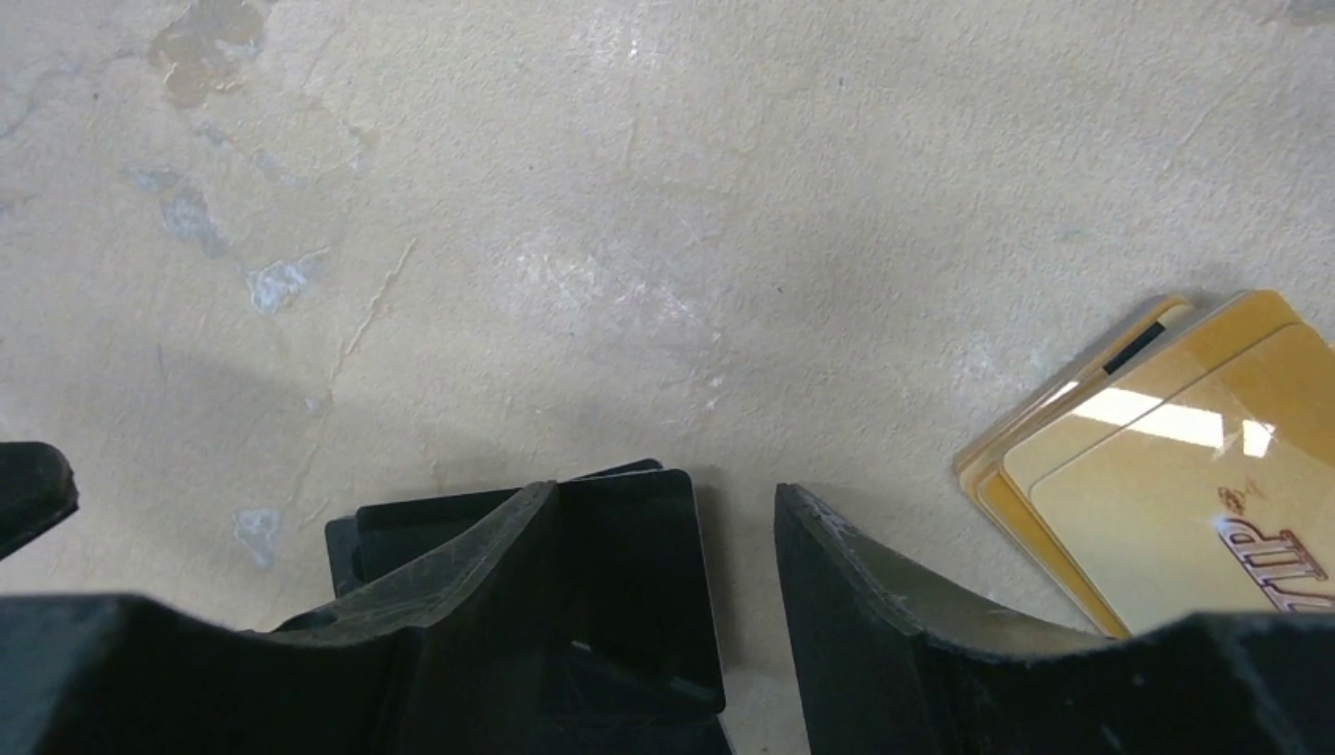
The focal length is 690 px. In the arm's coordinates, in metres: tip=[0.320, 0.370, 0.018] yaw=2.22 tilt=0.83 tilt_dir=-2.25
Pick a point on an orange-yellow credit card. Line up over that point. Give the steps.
Orange-yellow credit card: at (1189, 510)
Spot straight below the gripper: (674, 505)
Gap right in the picture ≈ 0.096 m
Gap up in the picture ≈ 0.005 m
Picture right, in the arm's axes = (cos(yaw), sin(yaw)) = (cos(2.22), sin(2.22)) = (-0.605, 0.797)
Picture up, in the arm's axes = (-sin(yaw), cos(yaw)) = (-0.797, -0.605)
Move = gap right · picture right + gap up · picture up = 0.096 · (-0.605, 0.797) + 0.005 · (-0.797, -0.605) = (-0.062, 0.073) m
Goal = tip + move = (0.320, 0.370) + (-0.062, 0.073) = (0.258, 0.443) m
Distance to move = √((-0.062)² + 0.073²) = 0.096 m
Lined up already (within 0.02 m)? 0.096 ≥ 0.02, so no
